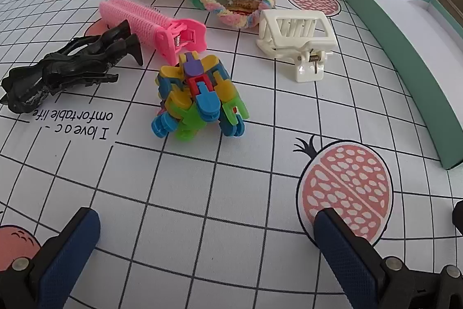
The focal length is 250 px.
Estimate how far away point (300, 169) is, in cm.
12.8
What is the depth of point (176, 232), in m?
0.112
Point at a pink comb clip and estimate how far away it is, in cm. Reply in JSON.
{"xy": [171, 36], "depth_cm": 15.2}
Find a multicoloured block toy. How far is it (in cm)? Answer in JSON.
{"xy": [198, 94], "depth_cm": 10.7}
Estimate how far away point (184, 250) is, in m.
0.107
